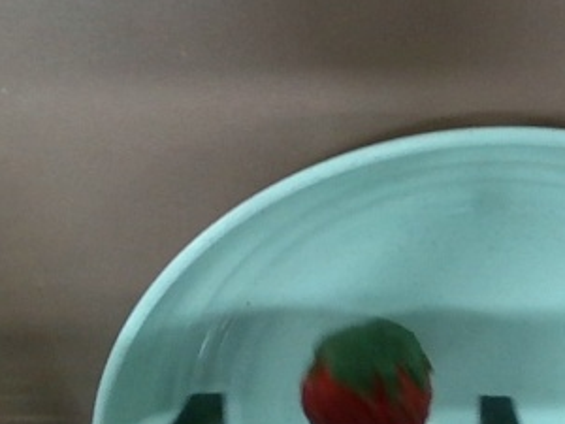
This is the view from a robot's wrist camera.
closer to viewer the spot at (306, 296) vs the spot at (353, 25): The spot at (353, 25).
lens-to-spot at (306, 304) distance: 0.186 m.
the spot at (306, 183) camera depth: 0.148 m.
the spot at (140, 68) range from camera: 0.172 m.
measured depth of the spot at (460, 413): 0.192 m.
the spot at (306, 296) distance from the spot at (460, 413): 0.053 m.
